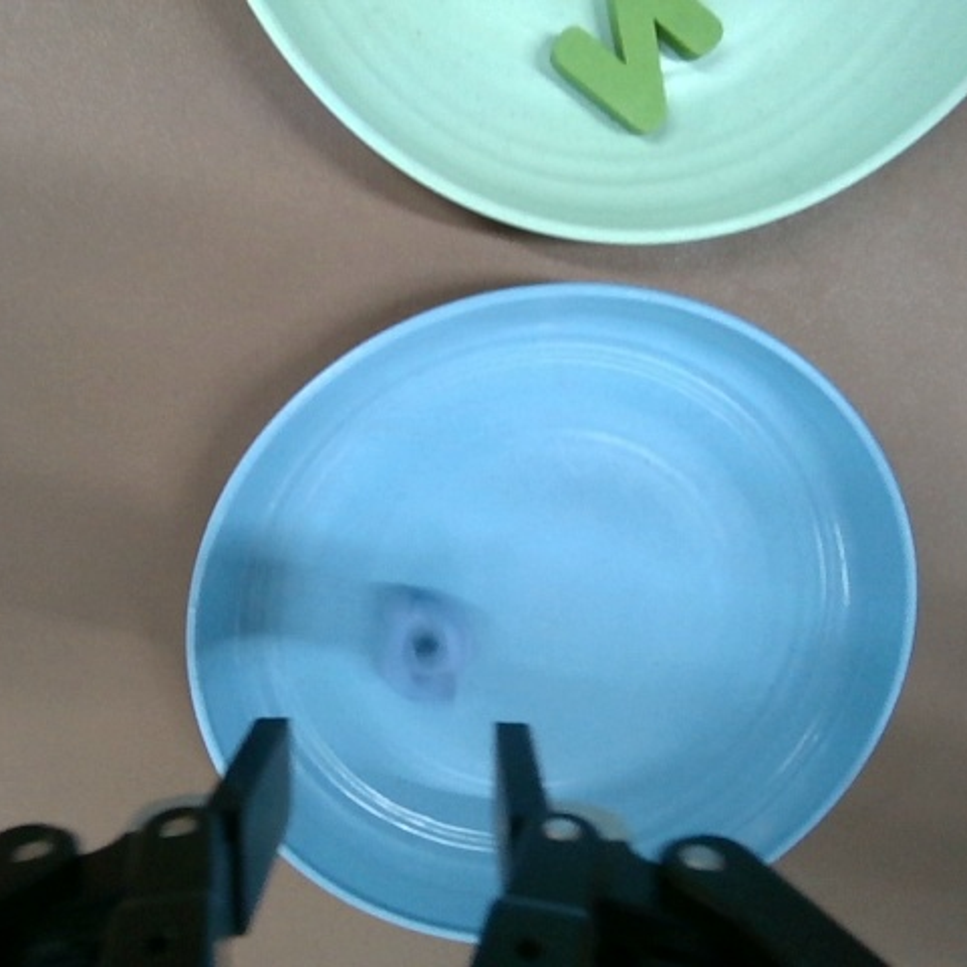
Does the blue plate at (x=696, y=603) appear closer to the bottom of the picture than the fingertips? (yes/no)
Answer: no
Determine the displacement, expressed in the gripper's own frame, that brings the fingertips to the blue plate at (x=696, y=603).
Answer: 87 mm to the right, 23 mm up, 70 mm forward
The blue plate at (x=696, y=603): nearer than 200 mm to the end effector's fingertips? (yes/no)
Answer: yes
